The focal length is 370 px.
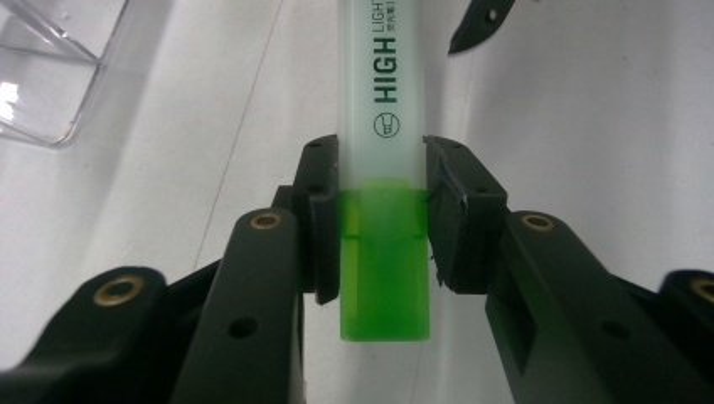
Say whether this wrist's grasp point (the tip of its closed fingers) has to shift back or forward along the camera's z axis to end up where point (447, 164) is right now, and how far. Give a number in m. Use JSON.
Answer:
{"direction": "back", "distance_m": 0.018}

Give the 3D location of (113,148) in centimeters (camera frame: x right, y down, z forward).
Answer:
(-10.7, -2.3, 16.0)

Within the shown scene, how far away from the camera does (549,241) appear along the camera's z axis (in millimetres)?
73

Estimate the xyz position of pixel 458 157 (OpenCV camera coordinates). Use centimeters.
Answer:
(2.6, -1.2, 9.4)

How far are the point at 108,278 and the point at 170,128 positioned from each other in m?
0.113

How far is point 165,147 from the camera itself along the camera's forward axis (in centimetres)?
15.8

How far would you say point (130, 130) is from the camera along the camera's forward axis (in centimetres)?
16.1

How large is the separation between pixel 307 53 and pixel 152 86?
73 mm

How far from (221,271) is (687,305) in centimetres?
7.9

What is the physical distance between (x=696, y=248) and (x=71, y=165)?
25.4 cm

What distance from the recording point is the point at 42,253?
0.150m

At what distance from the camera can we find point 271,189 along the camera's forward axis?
0.493ft

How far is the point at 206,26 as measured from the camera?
0.172 meters

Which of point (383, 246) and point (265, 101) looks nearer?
point (383, 246)

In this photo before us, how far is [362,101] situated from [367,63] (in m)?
0.010

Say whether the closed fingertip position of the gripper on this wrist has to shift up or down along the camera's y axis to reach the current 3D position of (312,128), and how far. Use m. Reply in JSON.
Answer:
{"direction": "up", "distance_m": 0.027}

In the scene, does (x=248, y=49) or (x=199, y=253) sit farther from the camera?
(x=248, y=49)

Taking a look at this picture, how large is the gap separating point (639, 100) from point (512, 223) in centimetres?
11.8

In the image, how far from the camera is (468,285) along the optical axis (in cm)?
8.6

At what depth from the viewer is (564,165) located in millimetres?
144

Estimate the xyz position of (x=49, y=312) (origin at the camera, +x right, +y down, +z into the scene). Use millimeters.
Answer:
(-122, 44, 144)

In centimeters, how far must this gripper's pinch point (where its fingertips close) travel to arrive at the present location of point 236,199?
6.9

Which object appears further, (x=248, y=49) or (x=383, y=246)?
(x=248, y=49)

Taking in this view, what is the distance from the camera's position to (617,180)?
14.1cm

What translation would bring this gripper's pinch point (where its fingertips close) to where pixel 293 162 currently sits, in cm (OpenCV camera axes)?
(-3.1, -1.2, 4.5)
